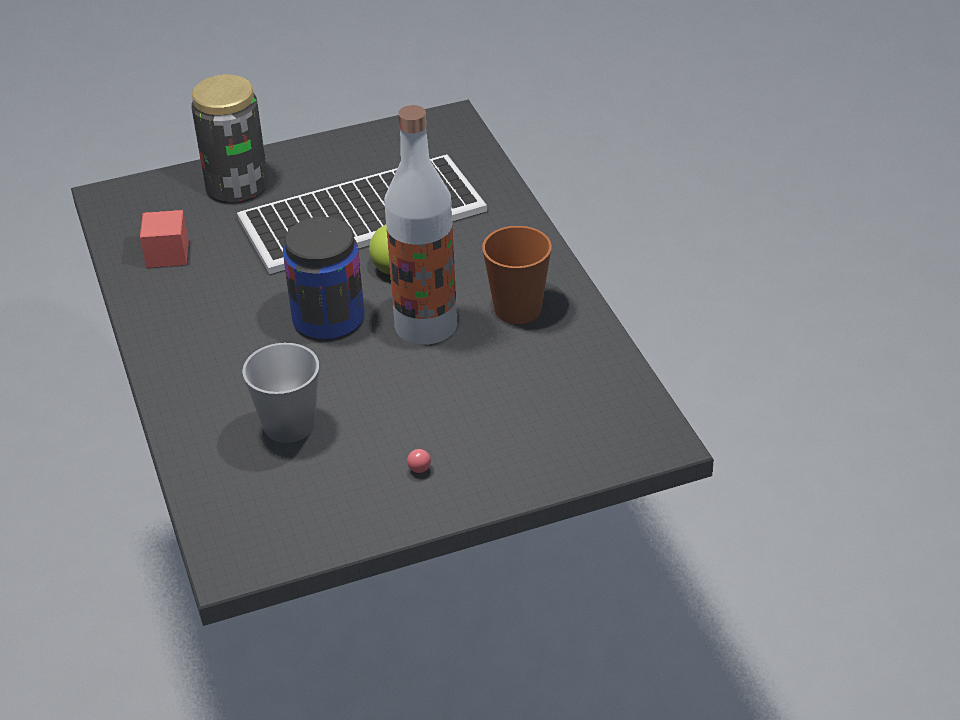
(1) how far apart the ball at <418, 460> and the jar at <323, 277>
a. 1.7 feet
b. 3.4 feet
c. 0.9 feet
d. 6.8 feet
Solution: c
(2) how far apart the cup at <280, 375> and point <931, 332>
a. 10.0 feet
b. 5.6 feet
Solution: b
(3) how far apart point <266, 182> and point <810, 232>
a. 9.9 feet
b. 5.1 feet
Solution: b
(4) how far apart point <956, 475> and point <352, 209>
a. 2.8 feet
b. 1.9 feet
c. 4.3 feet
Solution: c
